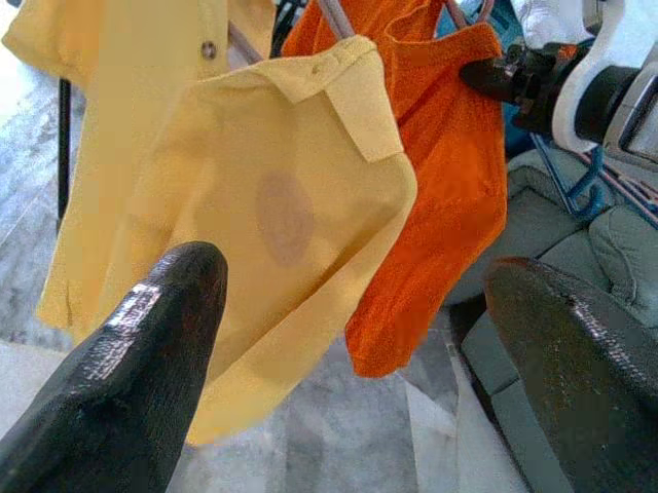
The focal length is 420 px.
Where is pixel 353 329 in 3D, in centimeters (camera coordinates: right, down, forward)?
(1.9, 8.5, 41.8)

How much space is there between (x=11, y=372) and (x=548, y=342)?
2.707 ft

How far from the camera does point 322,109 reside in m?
0.239

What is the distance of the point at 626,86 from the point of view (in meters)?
0.251

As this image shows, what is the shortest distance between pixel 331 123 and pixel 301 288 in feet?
0.359

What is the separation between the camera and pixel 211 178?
303mm

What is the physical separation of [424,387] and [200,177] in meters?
0.894

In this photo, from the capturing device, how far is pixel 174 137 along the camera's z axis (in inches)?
11.72

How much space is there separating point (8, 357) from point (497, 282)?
2.702 ft

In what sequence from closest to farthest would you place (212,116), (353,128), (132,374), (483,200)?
(132,374) < (353,128) < (212,116) < (483,200)

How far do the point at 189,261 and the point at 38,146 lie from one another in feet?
3.536

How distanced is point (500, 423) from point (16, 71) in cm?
148.1

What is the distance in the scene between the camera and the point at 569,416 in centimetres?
7.0

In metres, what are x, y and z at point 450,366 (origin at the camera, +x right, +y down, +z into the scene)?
(0.318, 0.332, 1.128)

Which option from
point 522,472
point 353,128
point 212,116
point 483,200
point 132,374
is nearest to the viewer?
point 132,374

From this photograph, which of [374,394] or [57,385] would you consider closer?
[57,385]

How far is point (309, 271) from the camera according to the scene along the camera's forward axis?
10.88 inches

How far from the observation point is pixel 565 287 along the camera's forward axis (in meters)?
0.077

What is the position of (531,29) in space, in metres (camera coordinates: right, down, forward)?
(0.436, -0.478, 0.914)

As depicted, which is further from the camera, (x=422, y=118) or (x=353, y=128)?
(x=422, y=118)

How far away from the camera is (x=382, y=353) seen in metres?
0.406

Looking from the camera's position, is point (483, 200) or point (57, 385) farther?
point (483, 200)

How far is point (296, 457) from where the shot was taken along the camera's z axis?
0.804 metres
